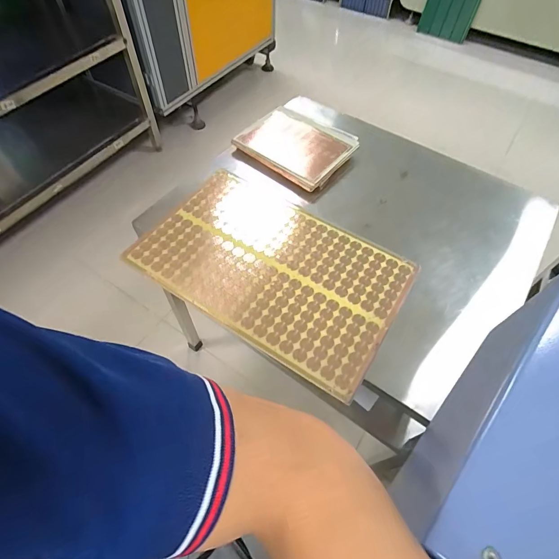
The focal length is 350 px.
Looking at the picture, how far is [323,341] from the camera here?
0.58 m

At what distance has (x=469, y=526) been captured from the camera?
0.21m

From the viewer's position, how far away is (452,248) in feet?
2.44

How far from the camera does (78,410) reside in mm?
122

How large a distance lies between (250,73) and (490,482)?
258.7 cm

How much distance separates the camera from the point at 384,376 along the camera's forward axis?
0.59m

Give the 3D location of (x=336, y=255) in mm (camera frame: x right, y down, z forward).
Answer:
(109, -45, 674)

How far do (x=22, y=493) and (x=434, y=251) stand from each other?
76.2 centimetres

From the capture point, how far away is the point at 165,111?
1.71 m

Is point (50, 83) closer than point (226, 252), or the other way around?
point (226, 252)

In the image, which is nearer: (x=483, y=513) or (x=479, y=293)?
(x=483, y=513)

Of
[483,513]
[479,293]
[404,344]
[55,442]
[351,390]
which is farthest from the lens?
[479,293]

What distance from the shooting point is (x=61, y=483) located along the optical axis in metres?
0.12

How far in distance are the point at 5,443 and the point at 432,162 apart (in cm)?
85.9

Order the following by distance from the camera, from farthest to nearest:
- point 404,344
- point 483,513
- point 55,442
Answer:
point 404,344 > point 483,513 > point 55,442

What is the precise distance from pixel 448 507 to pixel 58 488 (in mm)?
214

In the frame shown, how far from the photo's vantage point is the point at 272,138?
81.4 cm

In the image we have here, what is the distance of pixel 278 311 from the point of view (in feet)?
2.00

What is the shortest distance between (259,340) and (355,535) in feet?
1.39

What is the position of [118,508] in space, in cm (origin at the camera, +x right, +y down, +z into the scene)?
(-5.9, 8.4, 12.9)

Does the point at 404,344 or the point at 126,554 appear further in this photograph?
the point at 404,344

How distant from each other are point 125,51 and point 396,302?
4.843ft

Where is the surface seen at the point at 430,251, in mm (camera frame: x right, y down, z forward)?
(318, -58, 742)
